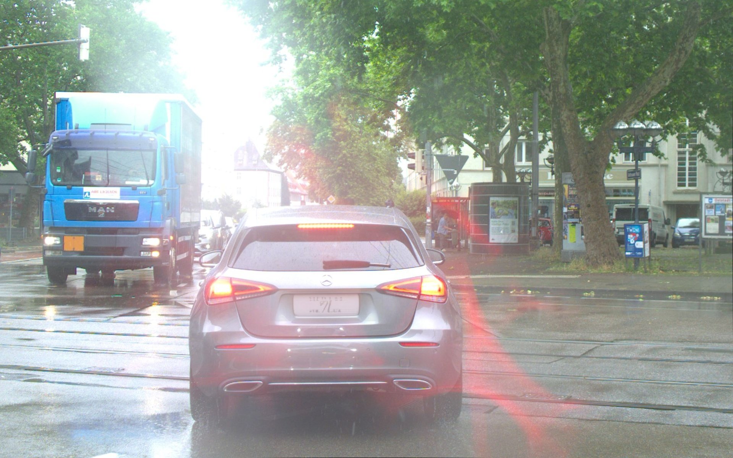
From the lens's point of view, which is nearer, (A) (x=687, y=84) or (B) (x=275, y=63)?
(A) (x=687, y=84)

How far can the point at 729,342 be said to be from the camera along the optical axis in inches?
561

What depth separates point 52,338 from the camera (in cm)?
1421

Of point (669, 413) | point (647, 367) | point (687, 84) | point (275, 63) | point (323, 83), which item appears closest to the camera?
point (669, 413)

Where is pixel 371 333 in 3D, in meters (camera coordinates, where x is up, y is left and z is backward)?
(-0.65, -0.05, -7.86)

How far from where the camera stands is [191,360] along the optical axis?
784 cm

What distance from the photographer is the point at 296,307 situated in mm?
7899

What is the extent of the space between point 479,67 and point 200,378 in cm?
4483

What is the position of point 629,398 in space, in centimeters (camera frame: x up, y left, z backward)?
(-131, -201, -991)

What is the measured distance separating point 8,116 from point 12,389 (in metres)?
60.1

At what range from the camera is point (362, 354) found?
7.83m

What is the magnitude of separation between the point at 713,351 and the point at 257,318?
723 cm

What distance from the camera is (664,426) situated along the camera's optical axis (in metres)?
8.79

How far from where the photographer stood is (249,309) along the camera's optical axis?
310 inches

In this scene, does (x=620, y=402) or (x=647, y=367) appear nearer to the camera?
(x=620, y=402)

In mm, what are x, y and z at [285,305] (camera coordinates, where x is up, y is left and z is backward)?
(-483, 471, -7875)

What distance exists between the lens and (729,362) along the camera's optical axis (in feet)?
40.2

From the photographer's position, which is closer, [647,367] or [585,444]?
[585,444]

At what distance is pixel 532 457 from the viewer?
7.75 metres

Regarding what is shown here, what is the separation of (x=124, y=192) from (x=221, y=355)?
17.3m

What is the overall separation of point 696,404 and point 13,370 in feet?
19.3

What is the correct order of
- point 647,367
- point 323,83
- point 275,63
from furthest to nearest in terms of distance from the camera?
point 323,83 > point 275,63 > point 647,367

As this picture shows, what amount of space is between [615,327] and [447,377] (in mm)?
8965
